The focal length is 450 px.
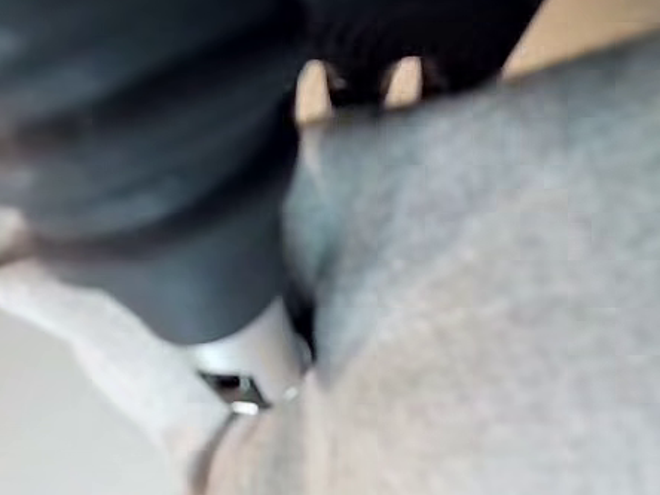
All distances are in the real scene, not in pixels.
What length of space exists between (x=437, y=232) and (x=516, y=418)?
0.033 m

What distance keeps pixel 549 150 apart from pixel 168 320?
0.068m

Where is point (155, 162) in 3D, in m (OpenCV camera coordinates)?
(-0.024, -0.012, 0.061)

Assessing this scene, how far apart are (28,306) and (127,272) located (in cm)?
4.0

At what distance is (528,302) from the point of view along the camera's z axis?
76 mm

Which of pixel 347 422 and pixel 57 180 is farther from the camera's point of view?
pixel 347 422

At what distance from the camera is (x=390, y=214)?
0.087 metres

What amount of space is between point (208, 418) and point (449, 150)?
76mm

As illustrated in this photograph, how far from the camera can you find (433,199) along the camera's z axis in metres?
0.085

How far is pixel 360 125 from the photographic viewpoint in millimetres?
91

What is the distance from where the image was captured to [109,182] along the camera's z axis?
5.9cm

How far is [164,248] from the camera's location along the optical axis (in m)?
0.064

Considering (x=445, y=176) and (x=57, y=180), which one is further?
(x=445, y=176)

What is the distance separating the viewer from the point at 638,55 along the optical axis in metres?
0.080

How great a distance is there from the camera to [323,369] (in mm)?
92

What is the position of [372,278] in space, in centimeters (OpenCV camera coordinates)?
(0.8, 0.6, 8.7)

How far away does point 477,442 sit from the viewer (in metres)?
0.072

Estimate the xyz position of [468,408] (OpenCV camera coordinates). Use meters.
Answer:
(0.023, 0.026, 0.075)

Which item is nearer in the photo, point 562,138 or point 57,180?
point 57,180
